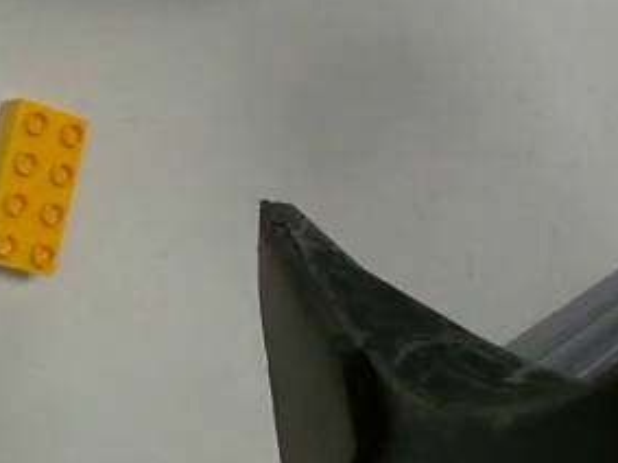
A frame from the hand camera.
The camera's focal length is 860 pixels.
Compare the depth of point (477,400) and point (566,217); which is closer to the camera?
=> Point (477,400) is closer to the camera.
Is the distance from the camera to point (73,175) greater than the distance to point (191,387)? True or false?
=> False
please estimate depth for point (3,49)
I need it in inches.
=> Somewhere near 12.7 inches.
